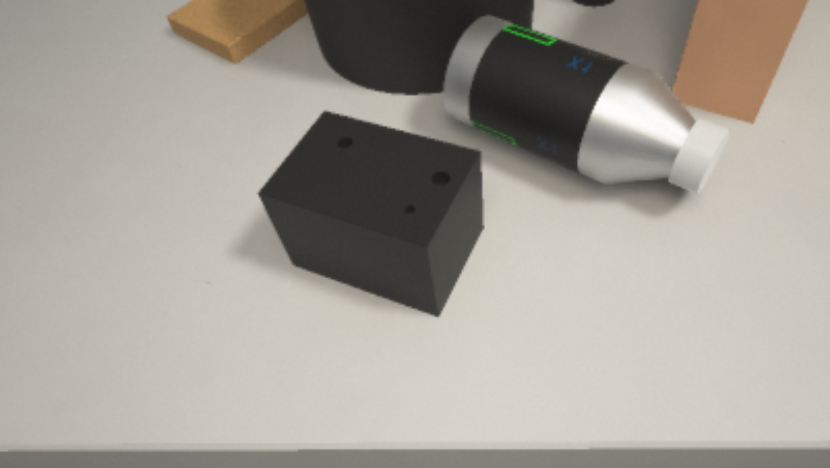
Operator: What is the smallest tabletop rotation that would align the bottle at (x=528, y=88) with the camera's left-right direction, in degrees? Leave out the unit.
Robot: 38
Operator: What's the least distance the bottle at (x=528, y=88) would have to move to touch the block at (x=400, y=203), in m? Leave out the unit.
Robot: 0.039
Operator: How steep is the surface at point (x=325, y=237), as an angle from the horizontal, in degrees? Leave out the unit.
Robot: 90
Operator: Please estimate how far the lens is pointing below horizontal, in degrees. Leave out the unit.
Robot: 52
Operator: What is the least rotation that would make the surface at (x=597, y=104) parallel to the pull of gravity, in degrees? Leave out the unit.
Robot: 54
